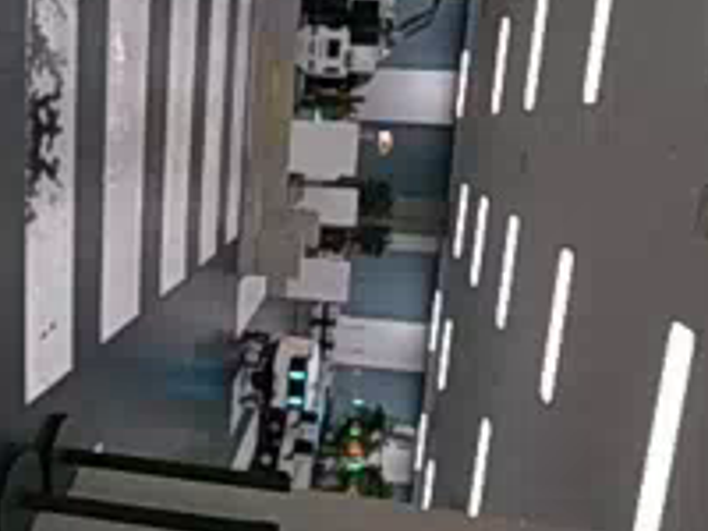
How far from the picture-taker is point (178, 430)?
4843 millimetres

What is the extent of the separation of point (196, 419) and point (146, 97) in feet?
8.927

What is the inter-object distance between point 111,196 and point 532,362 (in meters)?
5.068

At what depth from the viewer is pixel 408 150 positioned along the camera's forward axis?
43.802 ft

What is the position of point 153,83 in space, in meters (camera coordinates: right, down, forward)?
(-0.964, -0.883, 3.618)

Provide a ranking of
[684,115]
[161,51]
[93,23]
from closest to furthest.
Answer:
1. [93,23]
2. [161,51]
3. [684,115]

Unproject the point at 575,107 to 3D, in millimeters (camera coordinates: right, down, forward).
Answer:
(1785, -1305, 6840)

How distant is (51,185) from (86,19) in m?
0.660

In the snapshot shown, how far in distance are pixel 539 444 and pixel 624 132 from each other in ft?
8.722

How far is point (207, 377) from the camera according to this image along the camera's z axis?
570.9 cm

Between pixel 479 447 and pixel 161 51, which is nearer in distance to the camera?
pixel 161 51

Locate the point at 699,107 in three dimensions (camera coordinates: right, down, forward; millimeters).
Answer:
(1734, -807, 4342)

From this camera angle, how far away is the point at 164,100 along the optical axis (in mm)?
3836

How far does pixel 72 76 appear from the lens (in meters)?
2.615

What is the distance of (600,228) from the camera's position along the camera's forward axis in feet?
19.113

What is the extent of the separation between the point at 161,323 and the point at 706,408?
271.1 centimetres

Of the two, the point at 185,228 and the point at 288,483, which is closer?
the point at 288,483

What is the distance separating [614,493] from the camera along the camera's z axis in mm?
4891

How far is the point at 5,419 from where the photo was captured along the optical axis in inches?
90.23

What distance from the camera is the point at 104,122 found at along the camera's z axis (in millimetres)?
2987

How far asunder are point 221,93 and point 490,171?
6.140 m

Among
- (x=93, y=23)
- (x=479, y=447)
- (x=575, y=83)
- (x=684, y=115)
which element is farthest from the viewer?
(x=479, y=447)

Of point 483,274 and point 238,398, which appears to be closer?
point 238,398
